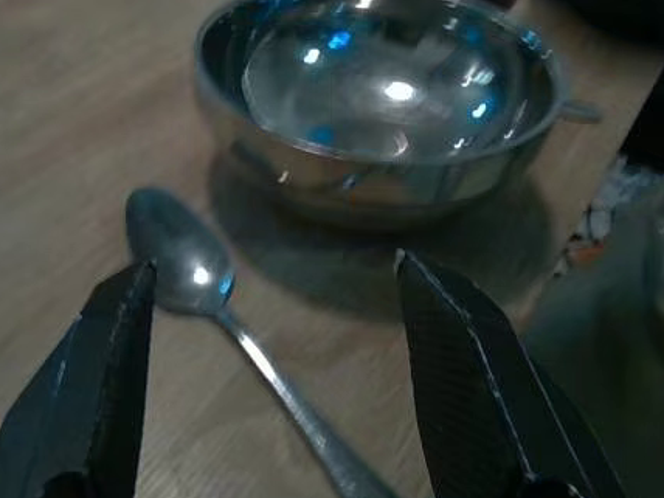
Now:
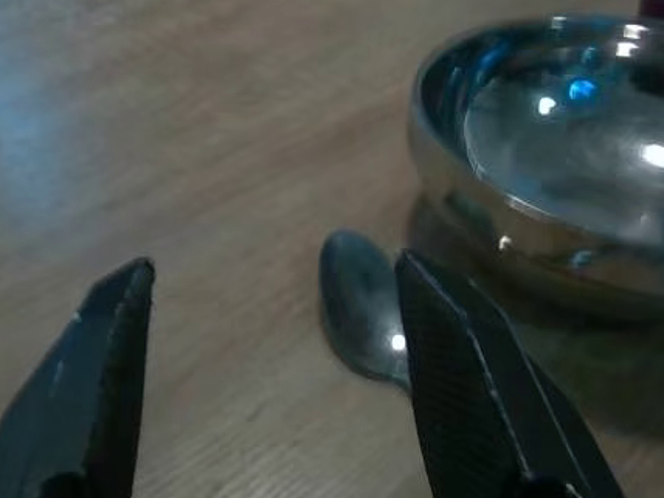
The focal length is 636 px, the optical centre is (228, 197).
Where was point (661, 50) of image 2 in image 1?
[395, 2]
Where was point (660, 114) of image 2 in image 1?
[401, 57]
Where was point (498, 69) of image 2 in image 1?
[270, 26]
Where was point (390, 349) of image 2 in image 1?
[194, 285]
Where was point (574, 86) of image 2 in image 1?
[334, 37]
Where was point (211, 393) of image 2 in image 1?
[32, 352]
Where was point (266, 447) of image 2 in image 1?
hidden
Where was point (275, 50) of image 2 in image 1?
[75, 25]
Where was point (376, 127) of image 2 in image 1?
[175, 92]
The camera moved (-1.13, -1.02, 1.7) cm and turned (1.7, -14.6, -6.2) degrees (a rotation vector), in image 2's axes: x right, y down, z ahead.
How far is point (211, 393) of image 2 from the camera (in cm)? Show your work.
Same point in image 1: (32, 352)
Lens distortion: small
Without the rotation = (32, 352) rotated by (-1.7, 14.6, 6.2) degrees = (183, 352)
Disparity in y = 352 - 393 = -41 px
Pixels from centre = 352 - 197 = 155 px
Depth = (focal length × move down - pixels from centre × move ahead) / disparity = (636 × (-1.02) - 155 × 1.7) / (-41) = (-648.72 - 263.5) / (-41) = -912.22 / (-41) = 22.2 cm
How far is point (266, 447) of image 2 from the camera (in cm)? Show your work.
Same point in image 1: hidden, so can't triangulate
Depth by eye ≈ 20.3 cm
